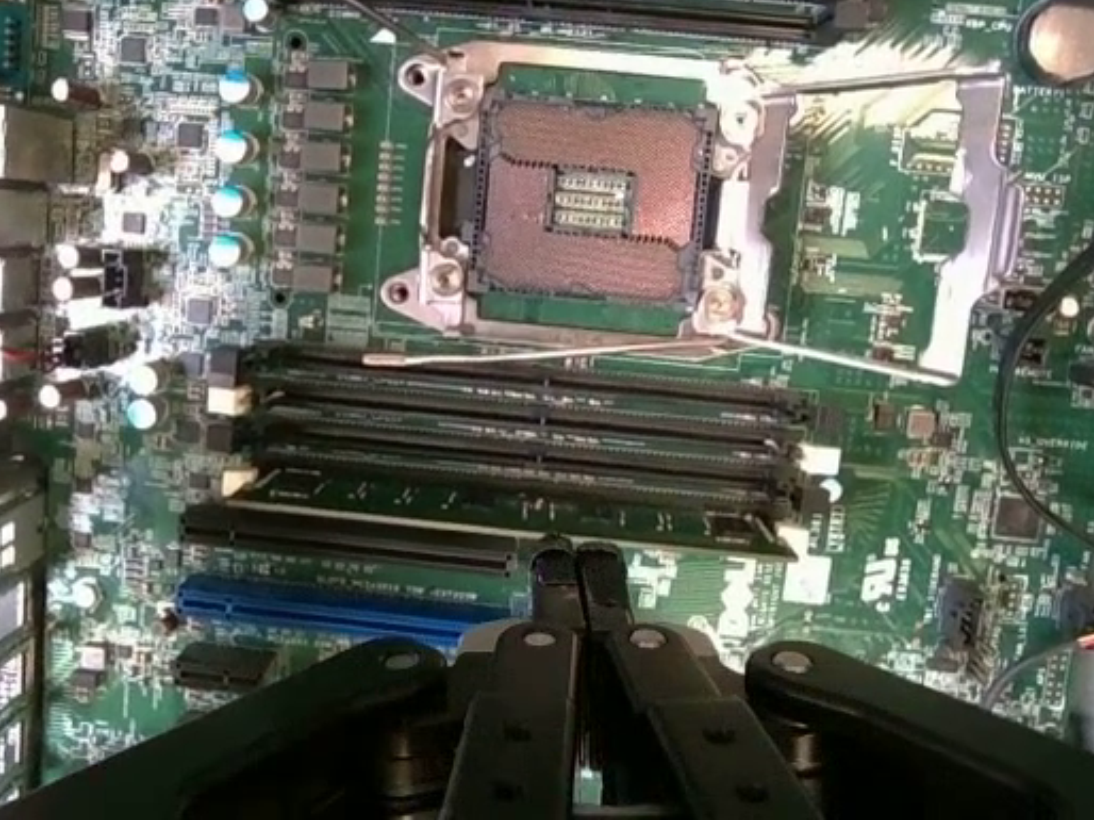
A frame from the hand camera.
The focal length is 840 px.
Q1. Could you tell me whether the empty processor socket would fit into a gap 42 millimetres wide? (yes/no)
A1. No.

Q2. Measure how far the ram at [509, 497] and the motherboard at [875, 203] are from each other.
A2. 119 millimetres.

